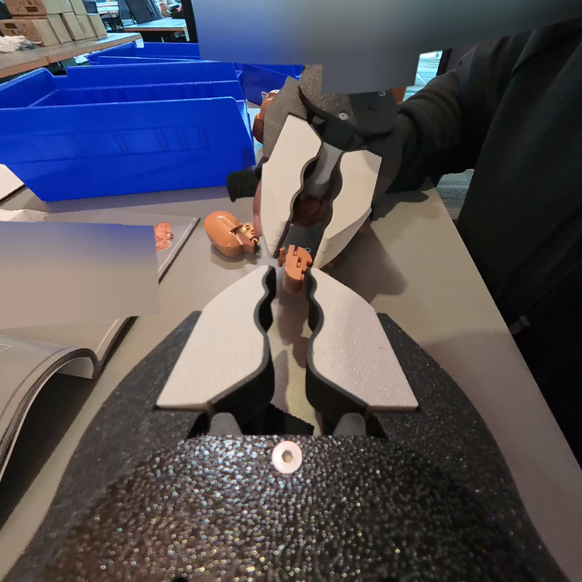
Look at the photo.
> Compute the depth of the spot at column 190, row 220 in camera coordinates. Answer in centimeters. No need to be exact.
approx. 29 centimeters
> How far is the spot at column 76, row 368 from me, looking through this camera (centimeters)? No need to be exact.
approx. 17 centimeters
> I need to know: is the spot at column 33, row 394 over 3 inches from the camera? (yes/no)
yes
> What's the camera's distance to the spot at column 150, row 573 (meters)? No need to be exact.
approx. 0.04 meters
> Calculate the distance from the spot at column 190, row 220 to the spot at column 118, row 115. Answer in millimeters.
approx. 122 millimeters
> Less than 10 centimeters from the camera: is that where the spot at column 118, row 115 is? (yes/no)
no
